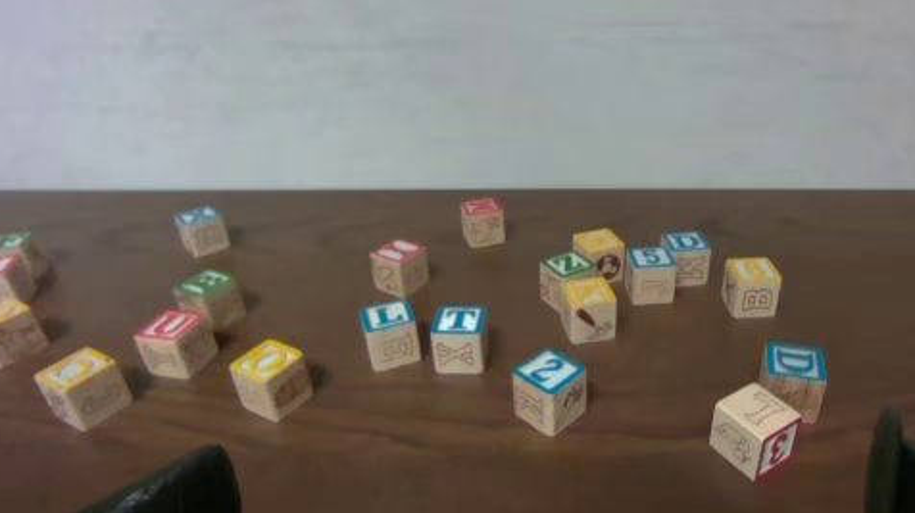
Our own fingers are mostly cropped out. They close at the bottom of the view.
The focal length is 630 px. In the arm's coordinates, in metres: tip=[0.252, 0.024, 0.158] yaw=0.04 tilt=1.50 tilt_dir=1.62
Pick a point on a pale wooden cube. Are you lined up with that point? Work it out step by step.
Pale wooden cube: at (81, 383)
Where the gripper would land if lowered vertically: below the picture
Gap right in the picture ~ -0.264 m
Gap up in the picture ~ 0.200 m
Picture right, in the arm's axes = (cos(yaw), sin(yaw)) = (cos(0.04), sin(0.04)) = (0.999, 0.040)
Picture up, in the arm's axes = (-sin(yaw), cos(yaw)) = (-0.040, 0.999)
Move = gap right * picture right + gap up * picture up = -0.264 * (0.999, 0.040) + 0.200 * (-0.040, 0.999) = (-0.272, 0.189) m
New position = tip + move = (0.252, 0.024) + (-0.272, 0.189) = (-0.020, 0.213) m
Distance to move = sqrt((-0.272)**2 + 0.189**2) = 0.331 m
Lined up (within 0.02 m)? 0.331 >= 0.02, so no
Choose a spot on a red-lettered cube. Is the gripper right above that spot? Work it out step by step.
Red-lettered cube: at (175, 339)
Where the gripper would land if lowered vertically: below the picture
Gap right in the picture ~ -0.232 m
Gap up in the picture ~ 0.238 m
Picture right, in the arm's axes = (cos(yaw), sin(yaw)) = (cos(0.04), sin(0.04)) = (0.999, 0.040)
Picture up, in the arm's axes = (-sin(yaw), cos(yaw)) = (-0.040, 0.999)
Move = gap right * picture right + gap up * picture up = -0.232 * (0.999, 0.040) + 0.238 * (-0.040, 0.999) = (-0.241, 0.228) m
New position = tip + move = (0.252, 0.024) + (-0.241, 0.228) = (0.011, 0.252) m
Distance to move = sqrt((-0.241)**2 + 0.228**2) = 0.332 m
Lined up (within 0.02 m)? 0.332 >= 0.02, so no
